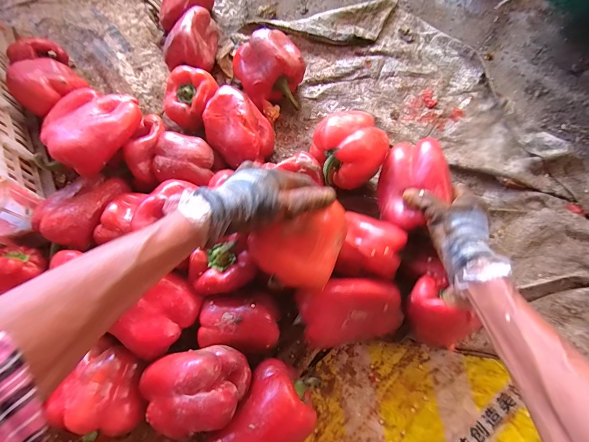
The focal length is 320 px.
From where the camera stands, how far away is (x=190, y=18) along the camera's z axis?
0.534 metres

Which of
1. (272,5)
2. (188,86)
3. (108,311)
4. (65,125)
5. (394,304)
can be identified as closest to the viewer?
(108,311)

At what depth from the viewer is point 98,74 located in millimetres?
585

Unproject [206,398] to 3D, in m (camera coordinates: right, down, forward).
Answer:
(-0.086, 0.174, 0.312)

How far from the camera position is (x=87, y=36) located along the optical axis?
61.1cm

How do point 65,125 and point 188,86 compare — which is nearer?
point 65,125

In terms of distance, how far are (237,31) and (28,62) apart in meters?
0.352

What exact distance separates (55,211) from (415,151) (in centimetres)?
48.0

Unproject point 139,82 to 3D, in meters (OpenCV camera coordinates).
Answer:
(-0.279, -0.250, 0.573)

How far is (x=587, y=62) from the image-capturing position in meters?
0.578

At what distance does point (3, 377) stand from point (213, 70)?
1.775 ft

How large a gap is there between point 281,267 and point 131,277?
143 mm

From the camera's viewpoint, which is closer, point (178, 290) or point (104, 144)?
point (178, 290)

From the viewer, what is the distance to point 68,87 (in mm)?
503

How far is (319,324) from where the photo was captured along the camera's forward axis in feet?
1.205

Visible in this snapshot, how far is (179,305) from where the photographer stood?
372 millimetres

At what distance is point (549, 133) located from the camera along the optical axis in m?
0.514

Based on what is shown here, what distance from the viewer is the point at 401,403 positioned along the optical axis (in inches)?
15.50

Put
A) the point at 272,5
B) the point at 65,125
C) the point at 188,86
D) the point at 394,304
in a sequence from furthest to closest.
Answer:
the point at 272,5 → the point at 188,86 → the point at 65,125 → the point at 394,304

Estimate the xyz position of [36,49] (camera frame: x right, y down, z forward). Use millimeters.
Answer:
(-425, -282, 525)

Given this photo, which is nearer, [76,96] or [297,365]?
[297,365]

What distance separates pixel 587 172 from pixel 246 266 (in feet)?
1.758

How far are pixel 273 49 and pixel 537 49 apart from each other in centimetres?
50.0
